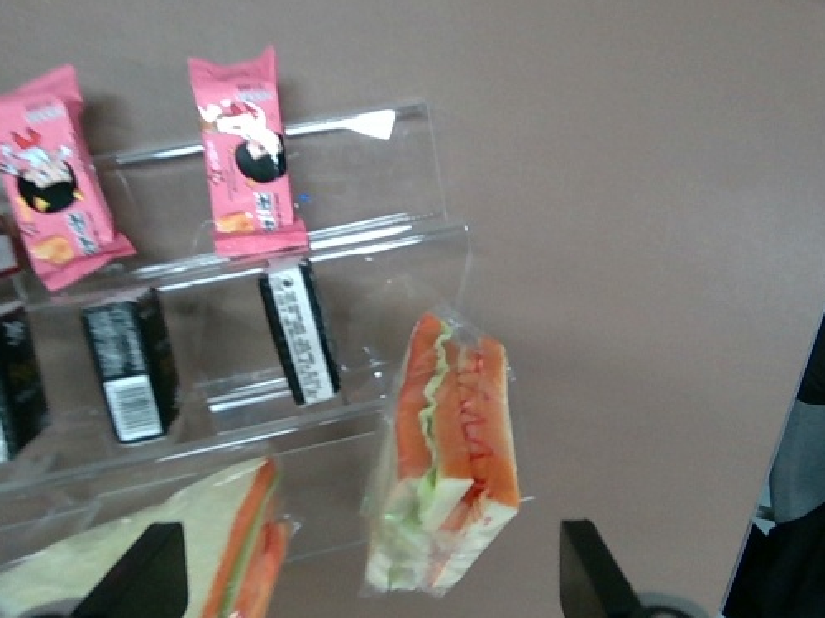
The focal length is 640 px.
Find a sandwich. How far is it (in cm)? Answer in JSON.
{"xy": [225, 513], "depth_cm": 29.2}
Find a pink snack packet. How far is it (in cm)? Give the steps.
Location: (32, 124)
Edges: (23, 86), (92, 270)
Size in pixels = √((92 - 23)² + (270 - 86)²) = 197 px
Physical size ≈ 11.3 cm
Depth = focal length · physical size / size in pixels = 640 · 11.3 / 197 = 36.7 cm
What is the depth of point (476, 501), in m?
0.245
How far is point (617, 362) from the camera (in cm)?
52.1
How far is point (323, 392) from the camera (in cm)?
34.0
